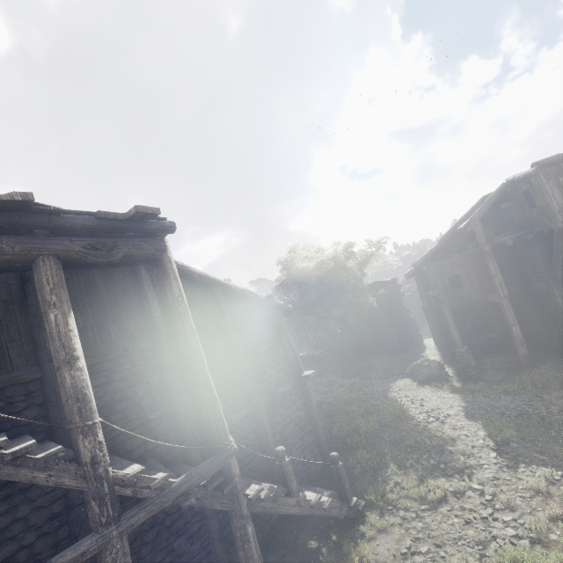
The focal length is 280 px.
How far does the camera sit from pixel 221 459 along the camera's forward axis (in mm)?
6023

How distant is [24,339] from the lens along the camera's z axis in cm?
619

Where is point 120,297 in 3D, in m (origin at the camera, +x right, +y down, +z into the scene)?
(-4.46, 0.45, 7.82)

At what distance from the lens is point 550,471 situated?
7844mm

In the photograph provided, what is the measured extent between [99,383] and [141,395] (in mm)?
1034

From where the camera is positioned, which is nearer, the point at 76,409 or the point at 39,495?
the point at 76,409

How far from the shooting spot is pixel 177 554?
6.80m

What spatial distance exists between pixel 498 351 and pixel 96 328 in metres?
22.2

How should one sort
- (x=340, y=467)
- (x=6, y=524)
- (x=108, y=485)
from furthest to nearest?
(x=340, y=467) → (x=6, y=524) → (x=108, y=485)

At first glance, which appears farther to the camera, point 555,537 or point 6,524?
point 555,537

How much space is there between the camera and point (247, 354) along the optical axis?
396 inches

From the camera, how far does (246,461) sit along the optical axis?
8.73 meters

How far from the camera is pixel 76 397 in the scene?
4738 millimetres

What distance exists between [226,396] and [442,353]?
17180 millimetres

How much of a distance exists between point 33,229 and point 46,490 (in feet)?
17.1

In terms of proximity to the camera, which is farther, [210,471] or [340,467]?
[340,467]

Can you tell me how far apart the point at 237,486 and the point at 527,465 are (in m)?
8.58

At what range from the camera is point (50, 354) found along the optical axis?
248 inches

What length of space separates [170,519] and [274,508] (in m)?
2.65

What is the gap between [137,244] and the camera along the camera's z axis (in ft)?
20.6

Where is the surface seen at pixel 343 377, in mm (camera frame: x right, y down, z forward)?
(4599, 7143, 20875)

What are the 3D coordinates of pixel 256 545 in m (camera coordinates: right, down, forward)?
(-0.53, 5.58, 5.94)

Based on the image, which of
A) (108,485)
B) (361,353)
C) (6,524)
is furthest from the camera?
(361,353)
